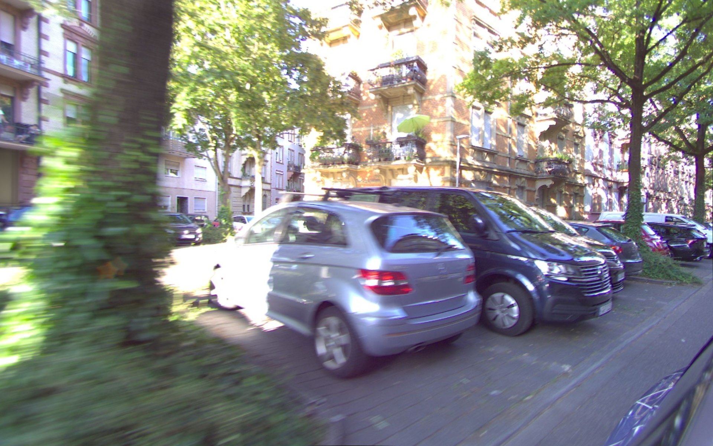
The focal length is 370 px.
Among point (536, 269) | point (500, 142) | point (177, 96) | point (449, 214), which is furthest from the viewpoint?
point (500, 142)

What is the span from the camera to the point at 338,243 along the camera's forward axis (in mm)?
3526

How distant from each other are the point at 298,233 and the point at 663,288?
8.68m

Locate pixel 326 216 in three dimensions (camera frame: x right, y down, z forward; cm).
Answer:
(-26, -2, 387)

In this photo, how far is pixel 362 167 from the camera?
18611 millimetres

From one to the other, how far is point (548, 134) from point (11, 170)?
3102cm

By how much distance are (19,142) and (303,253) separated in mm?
24347

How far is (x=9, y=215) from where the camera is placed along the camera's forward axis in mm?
10282

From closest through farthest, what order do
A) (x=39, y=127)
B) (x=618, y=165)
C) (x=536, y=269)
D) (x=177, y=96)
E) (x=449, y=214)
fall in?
(x=177, y=96) < (x=449, y=214) < (x=536, y=269) < (x=39, y=127) < (x=618, y=165)

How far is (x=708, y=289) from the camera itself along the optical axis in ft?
27.2

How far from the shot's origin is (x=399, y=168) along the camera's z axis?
17444 millimetres

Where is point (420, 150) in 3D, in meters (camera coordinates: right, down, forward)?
(3.13, -3.02, 16.88)

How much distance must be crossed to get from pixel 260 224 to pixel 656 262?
34.0ft

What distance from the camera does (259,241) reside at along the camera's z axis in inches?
194

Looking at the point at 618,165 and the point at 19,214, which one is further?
the point at 618,165

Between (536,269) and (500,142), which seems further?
(500,142)

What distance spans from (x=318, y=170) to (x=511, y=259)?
15156 millimetres

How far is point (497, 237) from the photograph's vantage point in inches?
192

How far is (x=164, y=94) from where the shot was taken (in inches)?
92.4

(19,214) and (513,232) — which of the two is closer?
(513,232)

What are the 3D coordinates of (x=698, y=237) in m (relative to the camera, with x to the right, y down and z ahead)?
(11.61, 0.60, 12.35)

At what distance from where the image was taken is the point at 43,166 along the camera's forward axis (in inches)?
835

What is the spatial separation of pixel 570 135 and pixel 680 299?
21.1 m
